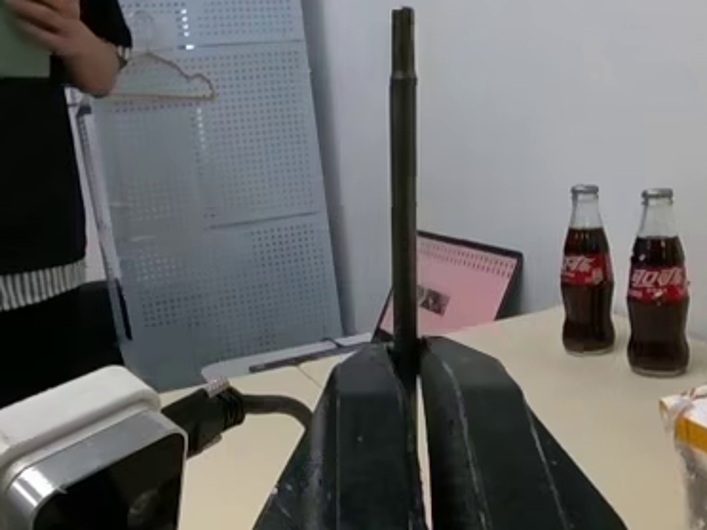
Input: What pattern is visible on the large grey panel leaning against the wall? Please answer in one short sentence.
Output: The panel has groups of small holes arranged in regular rows.
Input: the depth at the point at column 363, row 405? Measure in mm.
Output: The depth is 77 millimetres.
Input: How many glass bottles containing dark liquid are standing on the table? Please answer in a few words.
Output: Two bottles
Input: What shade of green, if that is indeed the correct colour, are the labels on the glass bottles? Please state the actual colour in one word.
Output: Red
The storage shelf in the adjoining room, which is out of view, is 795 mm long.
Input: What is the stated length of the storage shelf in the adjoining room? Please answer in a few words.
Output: 795 mm
